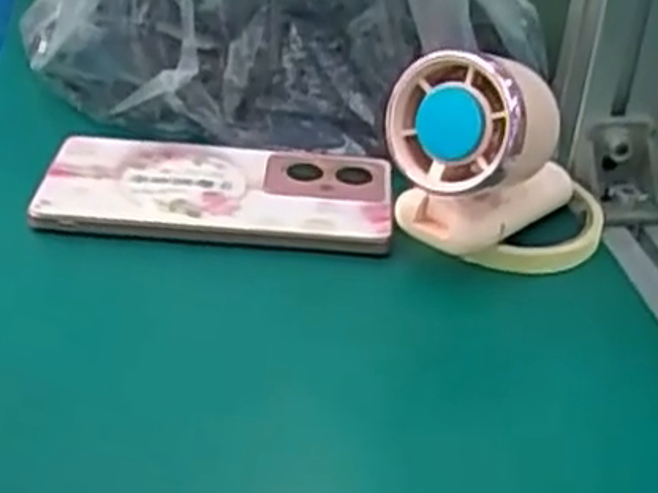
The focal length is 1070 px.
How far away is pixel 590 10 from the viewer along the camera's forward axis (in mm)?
537

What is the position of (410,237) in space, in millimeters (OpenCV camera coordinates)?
(37, -4, 479)

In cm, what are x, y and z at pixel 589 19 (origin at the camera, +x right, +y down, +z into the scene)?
(13.2, -11.5, 53.8)

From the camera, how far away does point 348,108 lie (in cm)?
54.5

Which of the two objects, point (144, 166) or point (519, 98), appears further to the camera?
point (144, 166)

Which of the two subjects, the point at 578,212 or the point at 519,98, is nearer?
the point at 519,98

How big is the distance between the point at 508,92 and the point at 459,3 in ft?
0.690

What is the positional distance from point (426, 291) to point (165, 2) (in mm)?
226

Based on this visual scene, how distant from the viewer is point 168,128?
556 millimetres

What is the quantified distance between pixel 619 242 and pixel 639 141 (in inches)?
2.04

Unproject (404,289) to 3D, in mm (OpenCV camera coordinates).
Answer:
(34, 19, 481)

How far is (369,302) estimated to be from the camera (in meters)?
0.482

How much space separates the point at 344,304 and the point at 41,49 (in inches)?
10.40

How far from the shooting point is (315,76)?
55.8cm

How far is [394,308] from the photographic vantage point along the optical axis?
18.89 inches

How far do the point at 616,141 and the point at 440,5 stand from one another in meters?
0.164

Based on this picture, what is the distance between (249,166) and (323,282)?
0.253ft

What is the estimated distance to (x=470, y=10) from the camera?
0.635 m

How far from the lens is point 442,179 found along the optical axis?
1.449ft

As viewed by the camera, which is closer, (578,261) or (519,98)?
(519,98)

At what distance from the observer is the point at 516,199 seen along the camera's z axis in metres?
0.468
